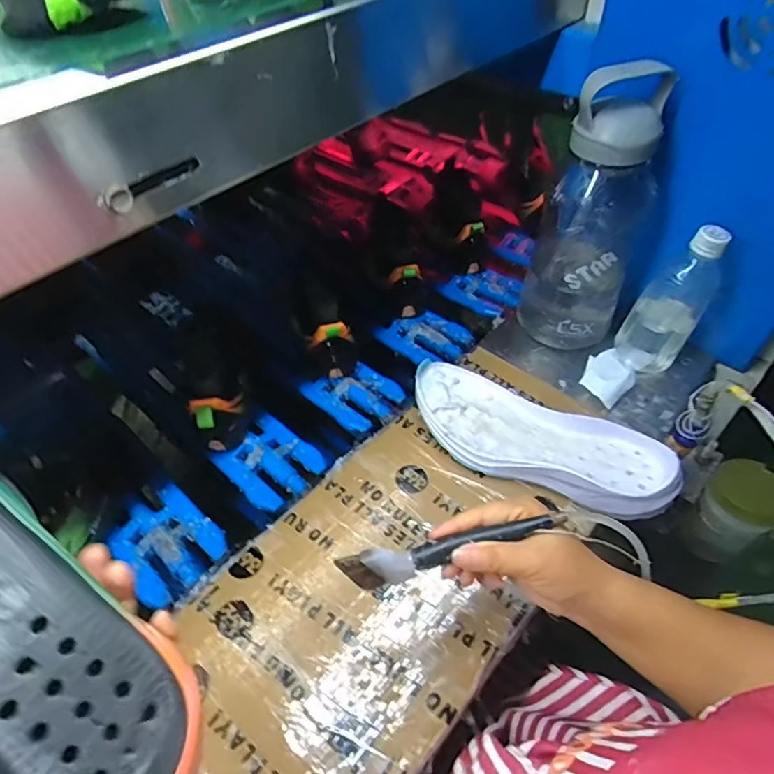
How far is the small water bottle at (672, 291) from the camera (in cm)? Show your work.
Edges: (723, 227), (633, 367)
Real size parallel to the image plane ≈ 19.0 cm
Size in the image = √((723 - 633)² + (367 - 227)²) = 166 px
Focal length ≈ 510 px
Depth = focal length × real size / size in the image = 510 × 19.0 / 166 = 58.4 cm
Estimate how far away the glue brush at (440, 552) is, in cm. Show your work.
Edges: (347, 577), (559, 513)
Real size parallel to the image plane ≈ 15.5 cm
Size in the image = √((559 - 347)² + (577 - 513)²) = 221 px
Depth = focal length × real size / size in the image = 510 × 15.5 / 221 = 35.8 cm
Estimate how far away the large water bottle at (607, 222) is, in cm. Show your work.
Edges: (644, 59), (556, 349)
Real size parallel to the image plane ≈ 34.6 cm
Size in the image = √((644 - 556)² + (349 - 59)²) = 303 px
Depth = focal length × real size / size in the image = 510 × 34.6 / 303 = 58.2 cm
